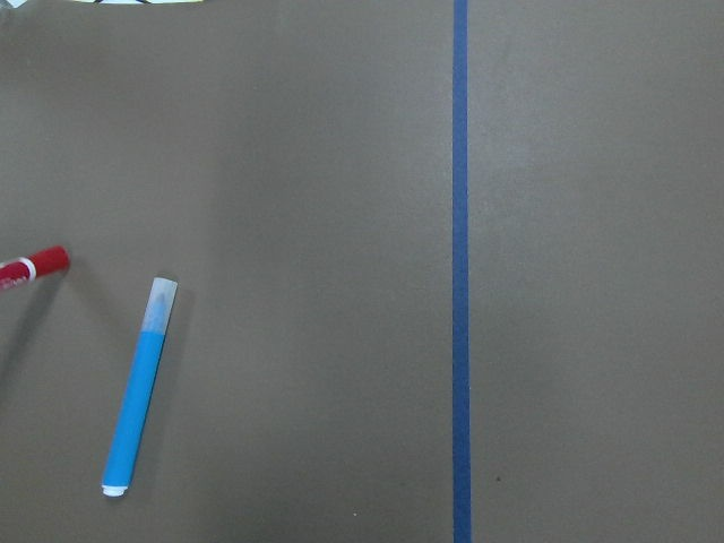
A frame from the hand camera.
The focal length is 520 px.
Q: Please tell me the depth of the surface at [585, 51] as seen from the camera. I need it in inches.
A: 14.6 inches
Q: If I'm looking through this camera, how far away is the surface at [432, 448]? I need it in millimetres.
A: 308 millimetres
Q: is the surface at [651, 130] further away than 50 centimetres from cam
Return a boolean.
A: false
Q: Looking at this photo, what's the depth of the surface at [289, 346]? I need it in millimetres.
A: 332 millimetres
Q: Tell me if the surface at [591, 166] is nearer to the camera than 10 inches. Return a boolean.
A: false
